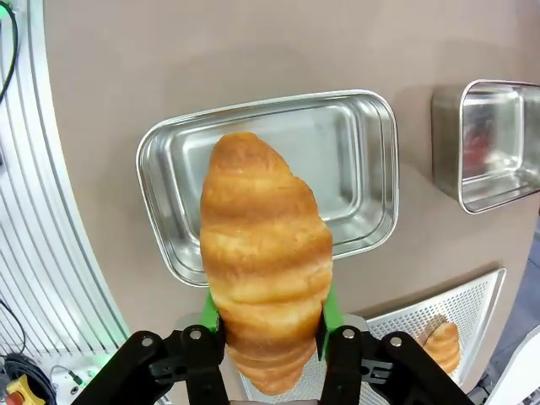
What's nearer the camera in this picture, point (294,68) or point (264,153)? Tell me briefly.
Comparing how far point (294,68) and point (264,153) are from the camera, the nearer is point (264,153).

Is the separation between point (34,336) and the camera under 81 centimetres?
yep

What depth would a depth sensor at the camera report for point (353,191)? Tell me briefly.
Relative to the camera, point (353,191) sits at a depth of 27.4 centimetres.

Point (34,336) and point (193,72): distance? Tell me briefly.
Measured point to point, point (34,336) and point (193,72) are 59.2 centimetres apart.

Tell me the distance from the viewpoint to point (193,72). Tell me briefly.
From where the picture was taken, point (193,72) is about 22.4 centimetres away.

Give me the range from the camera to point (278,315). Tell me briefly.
From the viewpoint of this photo, point (278,315) is 11.1 centimetres away.

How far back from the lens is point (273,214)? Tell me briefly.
Looking through the camera, point (273,214) is about 11.0 centimetres away.

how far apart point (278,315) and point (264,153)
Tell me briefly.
Measured in 3D, the distance from point (278,315) to point (264,153) is 6.1 centimetres.

